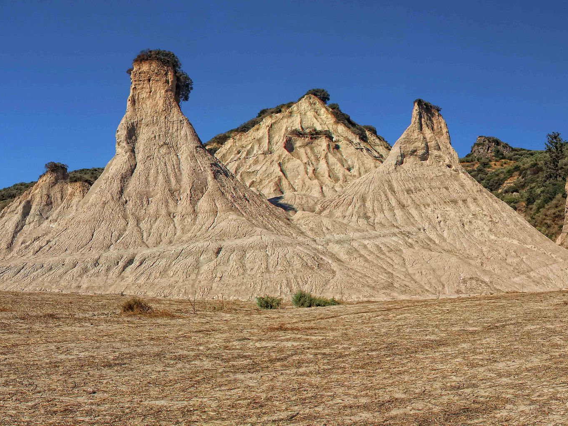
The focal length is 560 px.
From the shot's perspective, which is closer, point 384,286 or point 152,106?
point 384,286

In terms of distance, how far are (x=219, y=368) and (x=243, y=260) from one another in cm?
2125

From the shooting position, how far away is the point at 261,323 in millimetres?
14920

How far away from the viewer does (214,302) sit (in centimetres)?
2560

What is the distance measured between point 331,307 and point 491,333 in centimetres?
768

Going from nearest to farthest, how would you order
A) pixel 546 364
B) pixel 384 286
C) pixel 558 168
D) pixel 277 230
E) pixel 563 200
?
1. pixel 546 364
2. pixel 384 286
3. pixel 277 230
4. pixel 563 200
5. pixel 558 168

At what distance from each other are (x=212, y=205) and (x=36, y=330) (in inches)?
916

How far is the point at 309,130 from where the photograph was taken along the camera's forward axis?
62967 millimetres

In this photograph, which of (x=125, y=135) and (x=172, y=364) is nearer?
(x=172, y=364)

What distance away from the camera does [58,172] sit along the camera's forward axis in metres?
47.0

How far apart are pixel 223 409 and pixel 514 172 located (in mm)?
72532

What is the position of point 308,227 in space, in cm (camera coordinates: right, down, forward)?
(166, 100, 3799)

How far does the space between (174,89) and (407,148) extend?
18795 mm

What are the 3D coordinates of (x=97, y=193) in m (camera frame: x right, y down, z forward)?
(-12.32, -1.31, 36.64)

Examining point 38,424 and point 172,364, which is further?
point 172,364

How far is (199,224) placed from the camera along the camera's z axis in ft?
116

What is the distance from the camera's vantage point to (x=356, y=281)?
1159 inches

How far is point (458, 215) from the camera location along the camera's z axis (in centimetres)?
3866

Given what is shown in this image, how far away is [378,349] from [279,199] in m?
36.4

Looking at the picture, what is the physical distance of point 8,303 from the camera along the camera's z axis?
2014cm

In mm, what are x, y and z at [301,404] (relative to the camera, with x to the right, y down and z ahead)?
(235, 2525, 7391)

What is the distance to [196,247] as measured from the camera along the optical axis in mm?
32071

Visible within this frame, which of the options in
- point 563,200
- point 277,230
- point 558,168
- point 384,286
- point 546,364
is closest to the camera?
point 546,364
